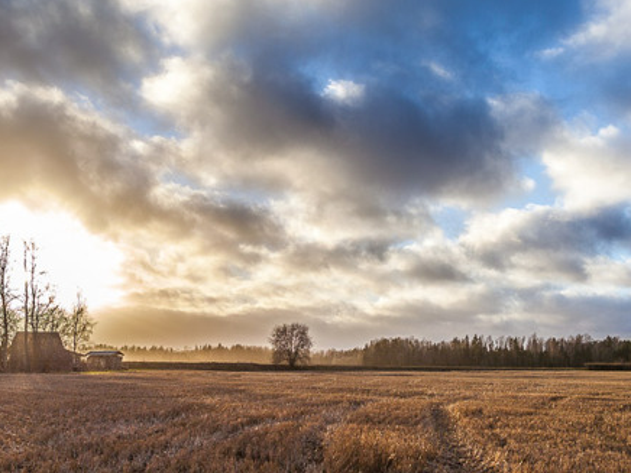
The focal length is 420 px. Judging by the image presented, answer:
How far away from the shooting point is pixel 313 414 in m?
16.8

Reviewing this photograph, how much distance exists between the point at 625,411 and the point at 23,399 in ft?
97.2

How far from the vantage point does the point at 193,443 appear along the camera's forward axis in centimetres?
1121

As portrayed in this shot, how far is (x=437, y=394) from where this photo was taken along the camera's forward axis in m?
27.6

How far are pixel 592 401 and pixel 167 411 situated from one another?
893 inches

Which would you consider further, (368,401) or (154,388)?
(154,388)

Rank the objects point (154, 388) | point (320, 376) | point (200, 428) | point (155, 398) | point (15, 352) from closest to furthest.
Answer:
point (200, 428) < point (155, 398) < point (154, 388) < point (320, 376) < point (15, 352)

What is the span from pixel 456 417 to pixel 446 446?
582 centimetres

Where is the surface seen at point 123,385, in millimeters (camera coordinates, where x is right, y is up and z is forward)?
(-14520, -11723, 32122)

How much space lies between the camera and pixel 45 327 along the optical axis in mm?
73519

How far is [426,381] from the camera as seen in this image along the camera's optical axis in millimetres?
43352

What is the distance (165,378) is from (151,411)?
1145 inches

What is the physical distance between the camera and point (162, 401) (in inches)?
817

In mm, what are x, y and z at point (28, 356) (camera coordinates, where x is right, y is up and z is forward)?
(-38665, -16929, 58152)

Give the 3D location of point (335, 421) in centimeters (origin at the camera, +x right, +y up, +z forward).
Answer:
(78, -705, 1510)

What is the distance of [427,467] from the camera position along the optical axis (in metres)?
8.84

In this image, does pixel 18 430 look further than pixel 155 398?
No

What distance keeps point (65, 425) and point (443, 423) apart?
13.5 metres

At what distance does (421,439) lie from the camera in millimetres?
11750

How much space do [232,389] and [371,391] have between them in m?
9.79

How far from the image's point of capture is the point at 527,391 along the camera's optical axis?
29.9 metres

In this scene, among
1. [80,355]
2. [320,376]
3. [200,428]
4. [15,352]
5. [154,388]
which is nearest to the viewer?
[200,428]

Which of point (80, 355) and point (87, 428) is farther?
point (80, 355)
